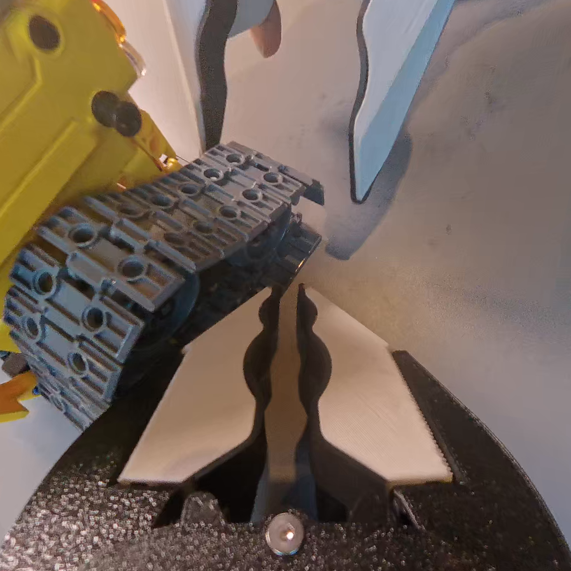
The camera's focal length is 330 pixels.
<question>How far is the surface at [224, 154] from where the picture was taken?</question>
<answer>about 12.5 centimeters</answer>
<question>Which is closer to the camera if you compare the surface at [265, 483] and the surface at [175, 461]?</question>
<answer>the surface at [175, 461]</answer>
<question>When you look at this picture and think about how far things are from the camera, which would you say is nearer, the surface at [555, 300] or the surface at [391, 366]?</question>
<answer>the surface at [391, 366]</answer>
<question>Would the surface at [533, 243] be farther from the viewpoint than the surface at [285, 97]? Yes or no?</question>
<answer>no</answer>
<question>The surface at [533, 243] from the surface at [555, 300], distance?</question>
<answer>about 2.7 centimeters</answer>
